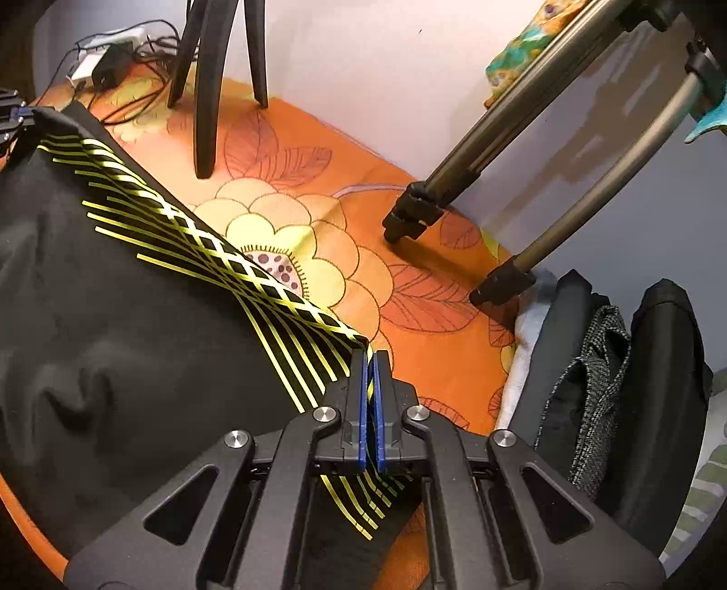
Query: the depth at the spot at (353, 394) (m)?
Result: 0.091
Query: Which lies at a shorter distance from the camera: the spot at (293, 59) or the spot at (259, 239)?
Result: spot at (259, 239)
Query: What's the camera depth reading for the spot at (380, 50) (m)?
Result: 0.159
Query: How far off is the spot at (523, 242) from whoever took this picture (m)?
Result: 0.235
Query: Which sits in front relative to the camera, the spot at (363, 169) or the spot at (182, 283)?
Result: spot at (182, 283)
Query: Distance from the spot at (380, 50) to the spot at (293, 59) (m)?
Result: 0.088
